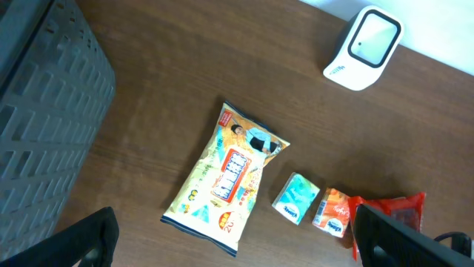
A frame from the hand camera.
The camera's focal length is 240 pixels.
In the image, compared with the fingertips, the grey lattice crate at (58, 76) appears higher.
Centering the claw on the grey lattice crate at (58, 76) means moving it 0.169 meters left and 0.022 meters up.
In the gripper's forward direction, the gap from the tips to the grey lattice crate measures 0.154 meters.
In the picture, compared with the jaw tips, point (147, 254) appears lower.
